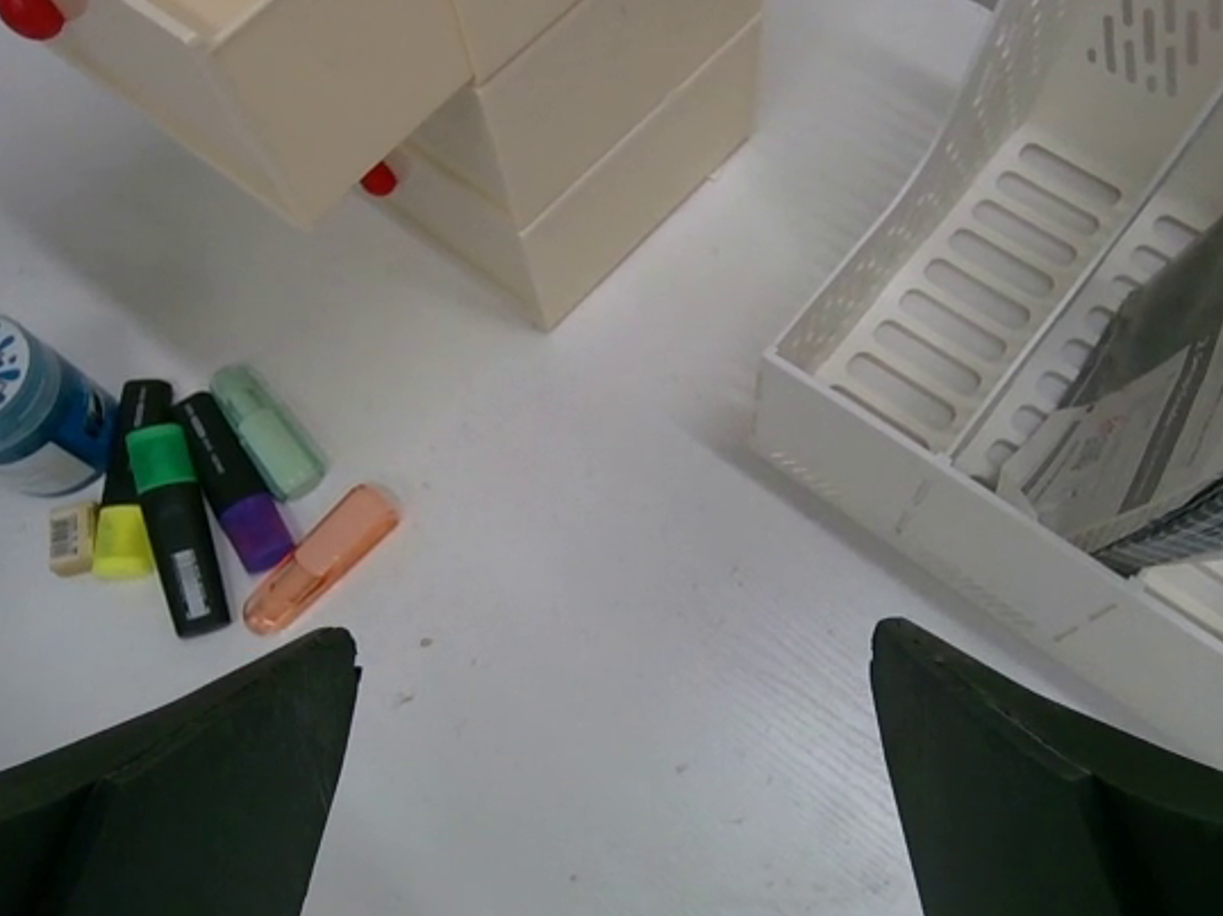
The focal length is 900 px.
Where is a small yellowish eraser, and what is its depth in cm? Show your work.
Pixel: (71, 521)
Opposite edges: (73, 505), (73, 576)
Size in the image = 576 − 505 = 71 px
True size ≈ 3.4 cm
Depth = focal length × true size ÷ size in the image = 900 × 3.4 ÷ 71 = 43.1 cm
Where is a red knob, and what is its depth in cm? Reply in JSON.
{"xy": [26, 7], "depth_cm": 28.2}
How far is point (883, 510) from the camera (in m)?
0.392
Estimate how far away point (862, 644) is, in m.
0.402
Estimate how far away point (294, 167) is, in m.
0.269
